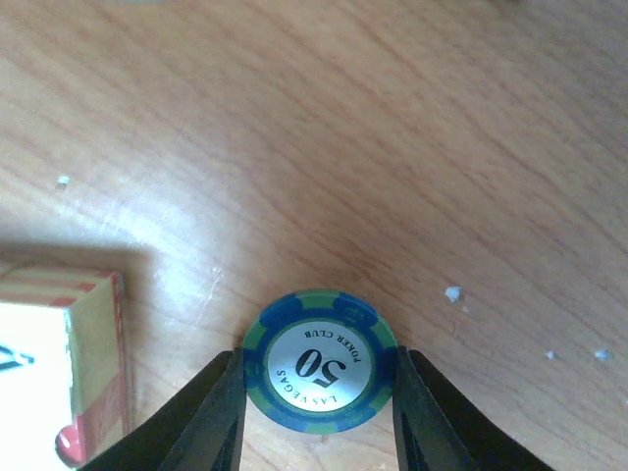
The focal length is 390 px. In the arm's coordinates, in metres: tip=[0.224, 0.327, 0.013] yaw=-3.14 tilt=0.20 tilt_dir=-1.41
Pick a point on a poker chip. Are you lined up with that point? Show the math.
Poker chip: at (321, 348)
Where the gripper would land: (318, 371)
Gap right in the picture ≈ 0.001 m
Gap up in the picture ≈ 0.009 m
Picture right, in the arm's axes = (cos(yaw), sin(yaw)) = (cos(-3.14), sin(-3.14)) = (-1.000, -0.002)
Picture up, in the arm's axes = (-sin(yaw), cos(yaw)) = (0.002, -1.000)
Move = gap right × picture right + gap up × picture up = 0.001 × (-1.000, -0.002) + 0.009 × (0.002, -1.000) = (-0.001, -0.009) m
Target = tip + move = (0.224, 0.327) + (-0.001, -0.009) = (0.223, 0.318) m
Length of the move = √((-0.001)² + (-0.009)²) = 0.009 m
Lined up (within 0.02 m)? 0.009 < 0.02, so yes
